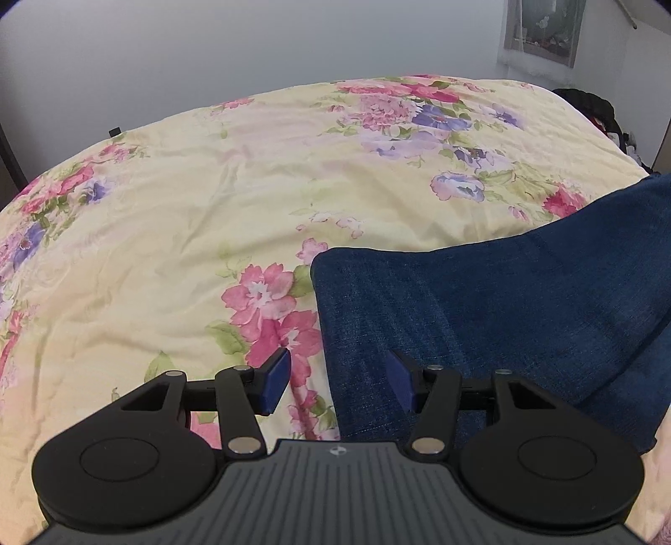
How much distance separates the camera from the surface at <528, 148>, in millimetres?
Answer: Approximately 436 mm.
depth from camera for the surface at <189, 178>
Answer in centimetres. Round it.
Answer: Approximately 41 cm.
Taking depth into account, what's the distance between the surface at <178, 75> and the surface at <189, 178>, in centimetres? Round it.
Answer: Approximately 144 cm.
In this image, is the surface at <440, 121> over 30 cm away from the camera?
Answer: Yes.
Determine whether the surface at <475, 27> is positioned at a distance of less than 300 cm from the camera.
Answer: Yes.
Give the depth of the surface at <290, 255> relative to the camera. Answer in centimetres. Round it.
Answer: Approximately 31 cm.
